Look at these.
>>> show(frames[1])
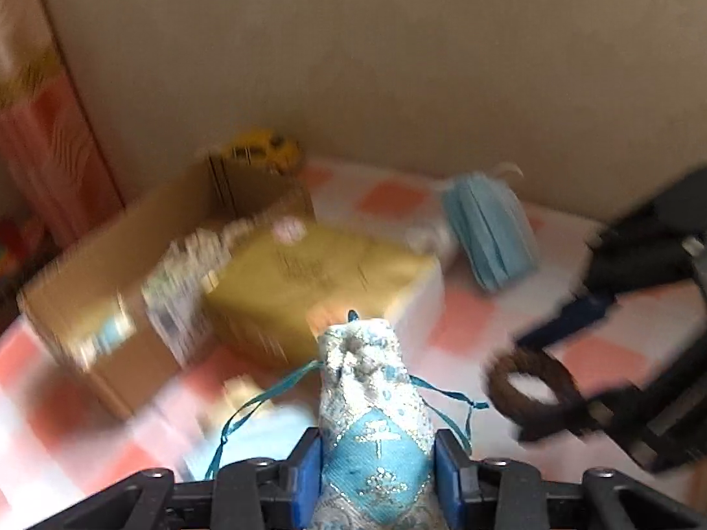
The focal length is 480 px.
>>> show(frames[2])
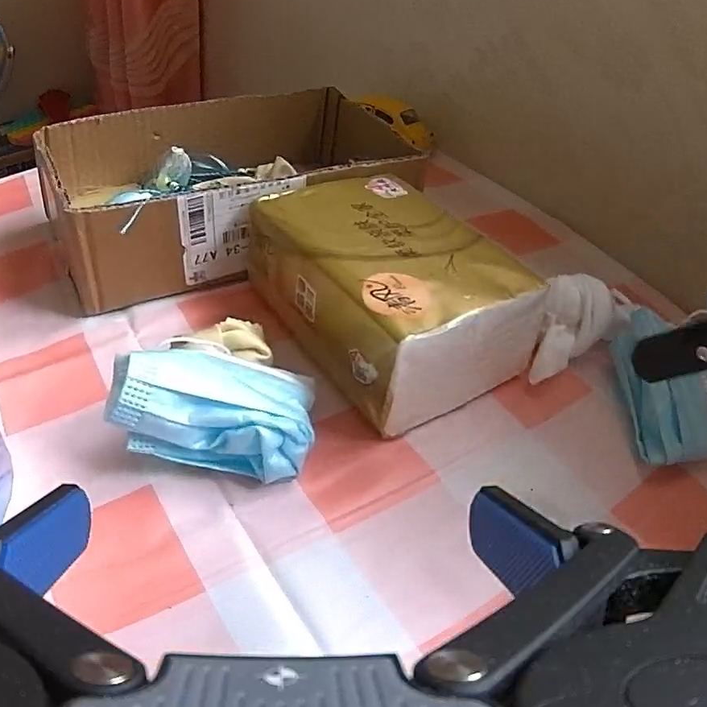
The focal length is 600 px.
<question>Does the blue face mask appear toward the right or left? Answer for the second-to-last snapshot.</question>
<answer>Right</answer>
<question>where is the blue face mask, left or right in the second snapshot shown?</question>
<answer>Left</answer>
